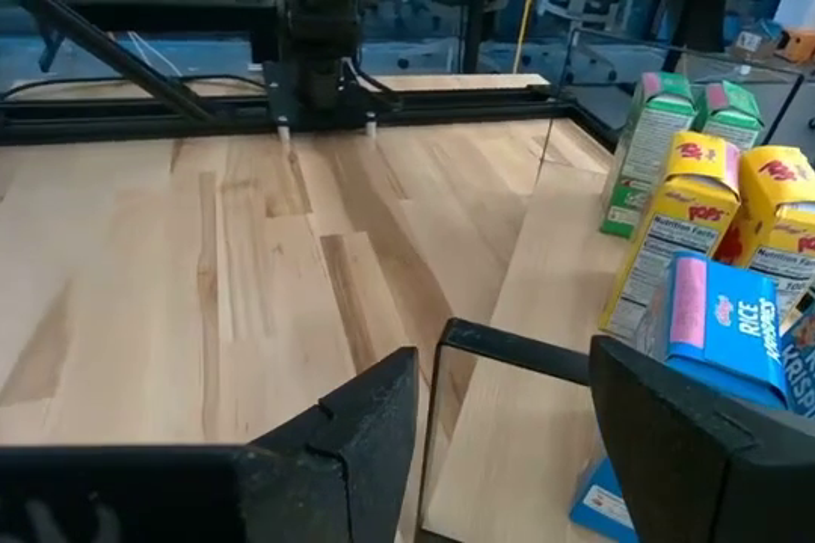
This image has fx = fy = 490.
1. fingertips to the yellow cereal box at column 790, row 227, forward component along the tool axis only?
0.148 m
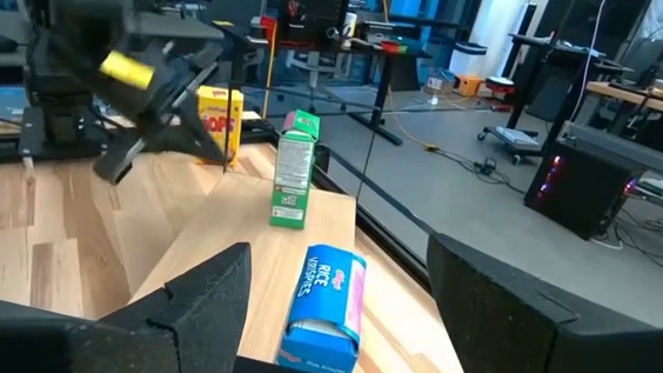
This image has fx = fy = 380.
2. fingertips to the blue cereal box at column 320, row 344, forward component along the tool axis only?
0.042 m
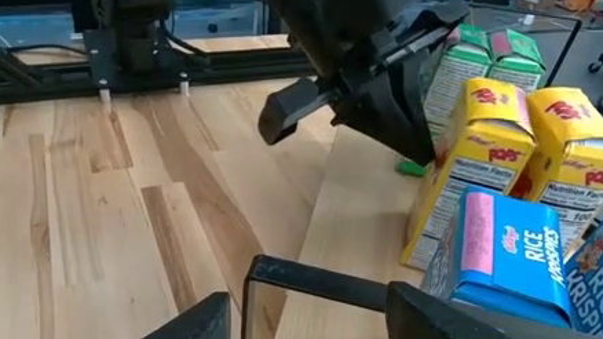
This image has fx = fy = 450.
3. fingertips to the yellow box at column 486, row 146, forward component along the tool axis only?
0.162 m
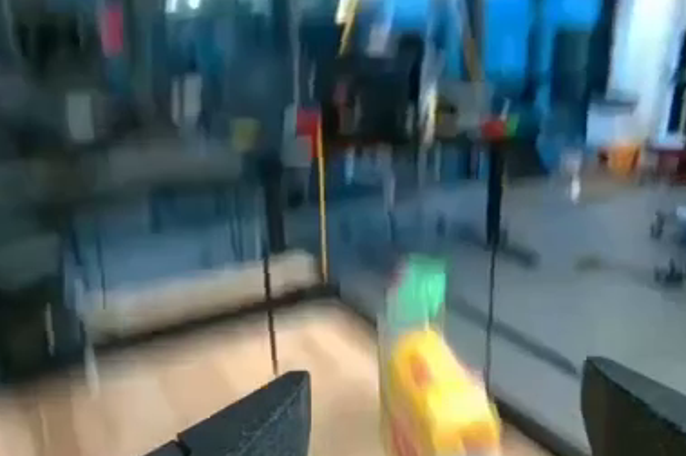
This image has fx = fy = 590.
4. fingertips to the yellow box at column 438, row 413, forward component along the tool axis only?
0.149 m
